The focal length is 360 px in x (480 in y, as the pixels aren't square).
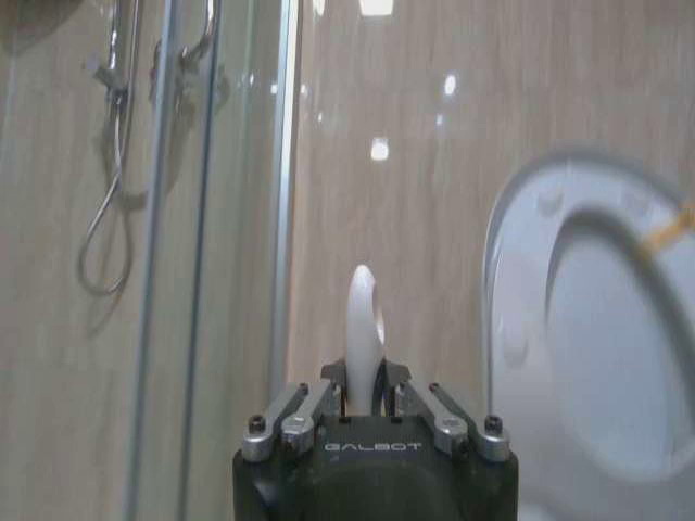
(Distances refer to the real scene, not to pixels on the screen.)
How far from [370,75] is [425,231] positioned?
351 millimetres

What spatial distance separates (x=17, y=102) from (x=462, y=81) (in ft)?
3.787

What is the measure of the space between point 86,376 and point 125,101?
1.754 feet

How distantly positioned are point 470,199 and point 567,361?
39.2 centimetres

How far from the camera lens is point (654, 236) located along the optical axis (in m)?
0.533

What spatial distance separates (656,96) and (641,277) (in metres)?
0.500

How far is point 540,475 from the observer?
0.492 m

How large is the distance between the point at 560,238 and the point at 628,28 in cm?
61.6

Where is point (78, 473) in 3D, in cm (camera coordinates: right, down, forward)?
(-61.9, 36.1, 80.8)

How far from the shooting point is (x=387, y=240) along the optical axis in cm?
87.0

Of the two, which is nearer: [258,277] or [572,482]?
[572,482]

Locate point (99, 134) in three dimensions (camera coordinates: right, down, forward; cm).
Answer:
(-66.6, -26.3, 94.1)

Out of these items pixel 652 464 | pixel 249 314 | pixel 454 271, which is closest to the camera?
pixel 652 464

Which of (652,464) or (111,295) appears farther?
(111,295)

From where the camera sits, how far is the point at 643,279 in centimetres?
55.8

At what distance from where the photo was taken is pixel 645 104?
2.742 ft

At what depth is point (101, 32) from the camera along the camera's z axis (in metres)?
1.005

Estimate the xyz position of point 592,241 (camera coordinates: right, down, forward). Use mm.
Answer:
(415, -30, 591)

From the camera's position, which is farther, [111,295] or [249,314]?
[111,295]

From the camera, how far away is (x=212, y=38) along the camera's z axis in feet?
1.801

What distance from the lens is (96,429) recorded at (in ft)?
2.685

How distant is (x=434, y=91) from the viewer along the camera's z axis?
2.985ft

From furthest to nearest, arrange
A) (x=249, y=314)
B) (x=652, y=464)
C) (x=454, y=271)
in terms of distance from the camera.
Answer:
(x=454, y=271), (x=249, y=314), (x=652, y=464)
